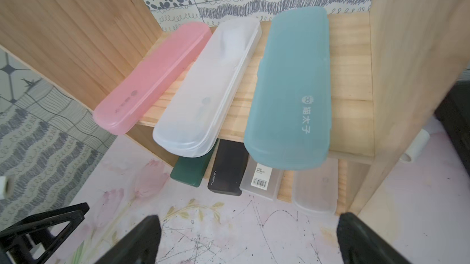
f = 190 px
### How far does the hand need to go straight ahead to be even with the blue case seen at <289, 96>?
11.0 cm

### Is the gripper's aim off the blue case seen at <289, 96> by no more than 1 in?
No

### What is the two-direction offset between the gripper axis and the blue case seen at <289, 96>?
Right: 4.0 cm, then up: 2.1 cm

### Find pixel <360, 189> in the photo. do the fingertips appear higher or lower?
Lower

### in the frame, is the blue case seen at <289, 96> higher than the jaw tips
Yes

